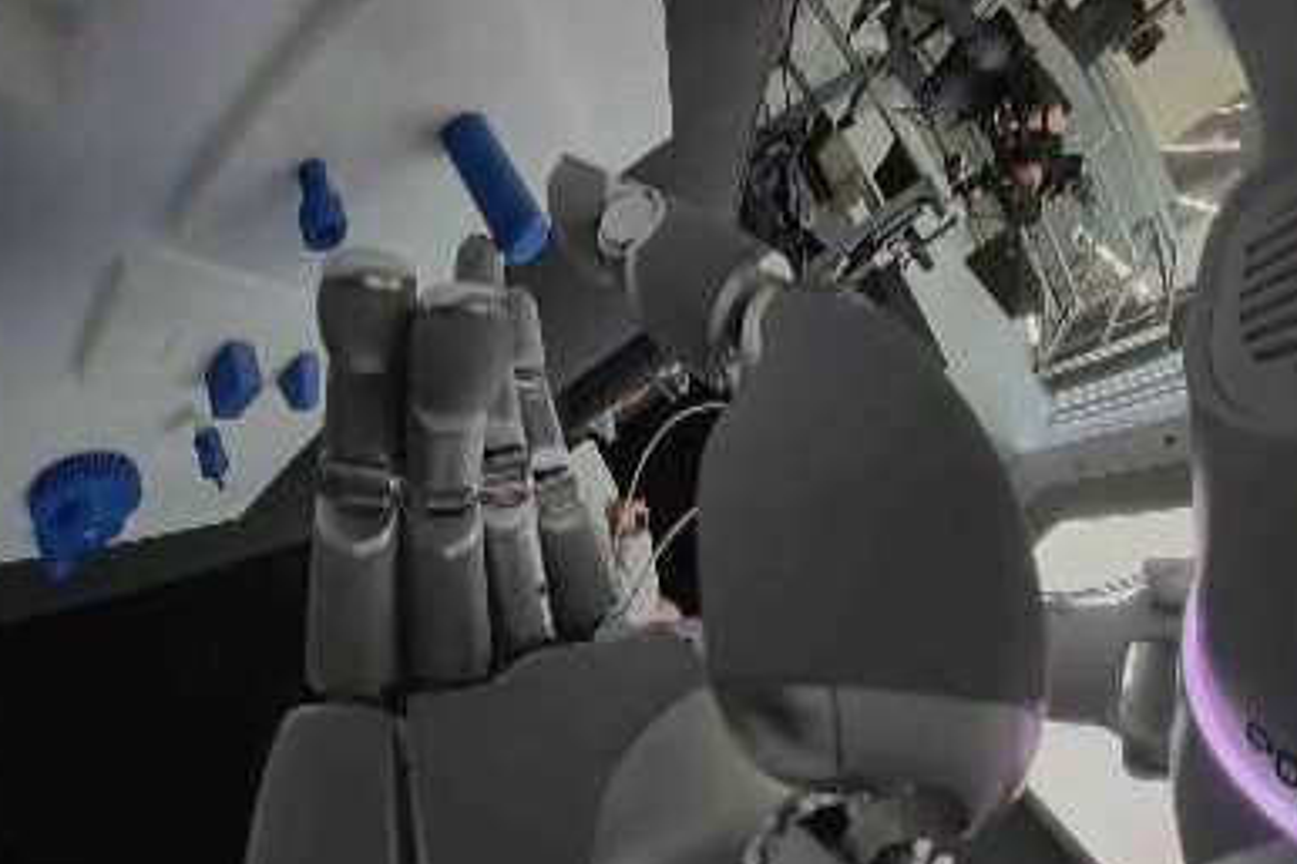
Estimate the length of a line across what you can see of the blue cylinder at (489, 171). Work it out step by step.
Real size ≈ 4.5 cm
Endpoints: (460, 114), (535, 257)
Size in pixels = √((535 - 460)² + (257 - 114)²) = 161 px
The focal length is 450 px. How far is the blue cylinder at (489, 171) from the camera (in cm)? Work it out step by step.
Distance = focal length · real size / size in pixels = 450 · 4.5 / 161 = 12.6 cm
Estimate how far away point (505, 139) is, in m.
0.153
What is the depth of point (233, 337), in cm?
13.1
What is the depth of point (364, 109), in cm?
10.1
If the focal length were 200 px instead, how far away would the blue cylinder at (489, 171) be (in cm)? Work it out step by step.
Distance = focal length · real size / size in pixels = 200 · 4.5 / 161 = 5.6 cm
